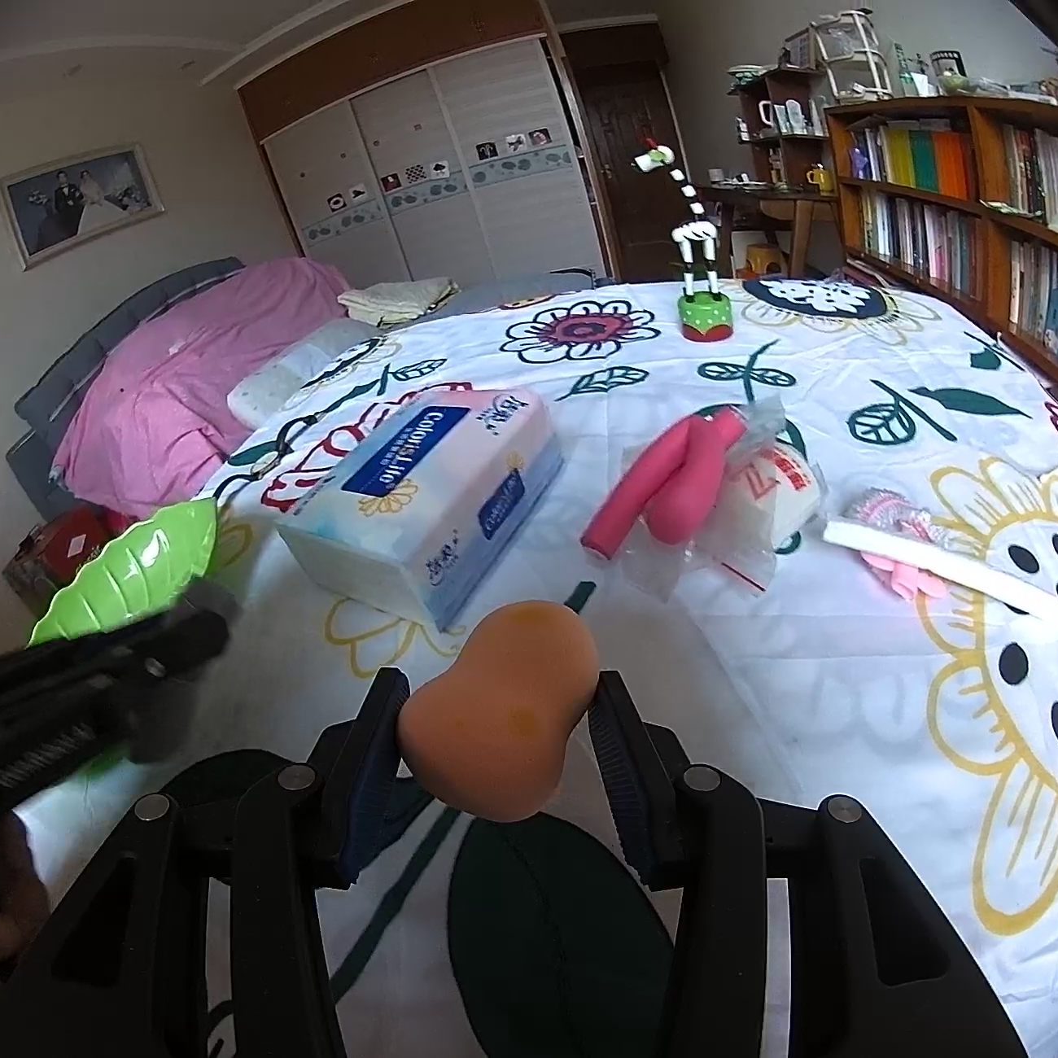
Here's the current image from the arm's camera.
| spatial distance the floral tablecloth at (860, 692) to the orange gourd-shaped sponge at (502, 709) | 13.4 centimetres. |
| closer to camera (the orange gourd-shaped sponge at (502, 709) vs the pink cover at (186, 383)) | The orange gourd-shaped sponge. |
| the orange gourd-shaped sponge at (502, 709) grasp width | 3.1 centimetres. |
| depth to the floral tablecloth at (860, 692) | 13.7 centimetres. |
